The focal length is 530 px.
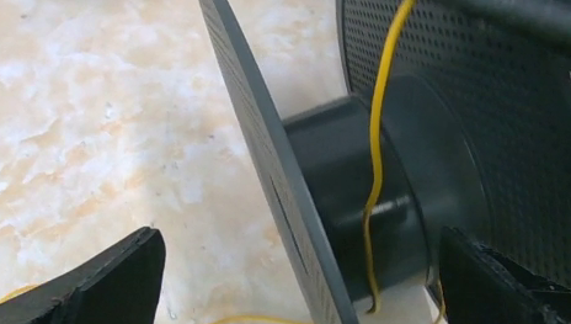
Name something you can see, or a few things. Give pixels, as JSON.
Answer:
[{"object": "black spool", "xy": [330, 169]}, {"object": "thin yellow cable", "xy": [373, 126]}]

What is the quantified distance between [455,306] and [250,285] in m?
0.18

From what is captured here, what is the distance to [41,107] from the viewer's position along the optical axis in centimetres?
34.2

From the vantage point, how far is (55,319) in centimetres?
8.8

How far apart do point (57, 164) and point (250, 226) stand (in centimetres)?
12.6

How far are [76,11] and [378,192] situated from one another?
10.96 inches

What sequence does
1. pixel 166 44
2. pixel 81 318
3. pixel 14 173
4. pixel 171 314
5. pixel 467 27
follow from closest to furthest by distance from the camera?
pixel 81 318 → pixel 467 27 → pixel 171 314 → pixel 14 173 → pixel 166 44

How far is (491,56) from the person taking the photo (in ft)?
0.49

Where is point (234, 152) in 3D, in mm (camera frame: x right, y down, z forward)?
(-31, -6, 326)

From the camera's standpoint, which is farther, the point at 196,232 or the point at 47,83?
the point at 47,83

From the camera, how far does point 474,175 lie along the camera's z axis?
0.17 m

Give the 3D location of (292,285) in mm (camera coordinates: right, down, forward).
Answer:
(4, 69, 298)

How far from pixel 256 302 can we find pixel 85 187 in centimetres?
12.4

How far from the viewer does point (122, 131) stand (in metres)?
0.33

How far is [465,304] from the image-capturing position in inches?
4.88

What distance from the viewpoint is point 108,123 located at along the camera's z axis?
1.103 feet

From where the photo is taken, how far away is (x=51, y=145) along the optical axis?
1.091 ft

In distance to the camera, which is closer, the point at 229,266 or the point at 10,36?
the point at 229,266
